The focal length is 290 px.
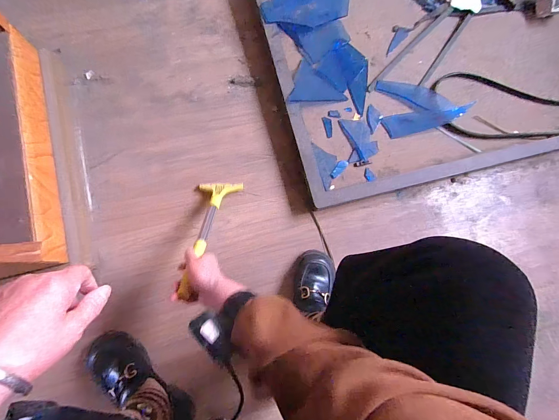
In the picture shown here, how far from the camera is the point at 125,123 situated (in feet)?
2.07

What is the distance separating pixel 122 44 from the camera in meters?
0.68

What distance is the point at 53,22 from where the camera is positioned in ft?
2.20

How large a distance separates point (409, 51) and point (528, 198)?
0.47 meters

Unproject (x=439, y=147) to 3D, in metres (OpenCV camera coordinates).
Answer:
(0.388, -0.151, 0.697)

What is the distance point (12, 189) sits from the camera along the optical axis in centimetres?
54.8

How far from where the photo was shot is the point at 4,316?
209mm

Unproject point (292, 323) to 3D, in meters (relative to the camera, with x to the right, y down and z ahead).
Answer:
(0.016, 0.139, 0.351)

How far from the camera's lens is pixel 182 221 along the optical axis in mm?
652

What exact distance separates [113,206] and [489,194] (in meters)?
0.88

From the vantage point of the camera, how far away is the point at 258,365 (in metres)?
0.34

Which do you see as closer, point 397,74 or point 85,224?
point 85,224

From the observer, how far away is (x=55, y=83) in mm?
605

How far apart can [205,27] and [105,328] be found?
71.4 cm

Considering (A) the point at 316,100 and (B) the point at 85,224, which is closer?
(B) the point at 85,224

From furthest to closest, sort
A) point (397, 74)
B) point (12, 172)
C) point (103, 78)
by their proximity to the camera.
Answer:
point (397, 74), point (103, 78), point (12, 172)

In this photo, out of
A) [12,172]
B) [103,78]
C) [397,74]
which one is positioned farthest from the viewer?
[397,74]

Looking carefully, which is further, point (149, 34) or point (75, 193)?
point (149, 34)

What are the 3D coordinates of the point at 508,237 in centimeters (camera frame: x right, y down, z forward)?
(53.7, 6.5, 67.1)

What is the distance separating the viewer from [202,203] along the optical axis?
662 mm

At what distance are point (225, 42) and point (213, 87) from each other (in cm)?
12.4

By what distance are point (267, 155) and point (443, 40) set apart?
1.791 ft

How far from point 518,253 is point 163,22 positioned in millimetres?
1005
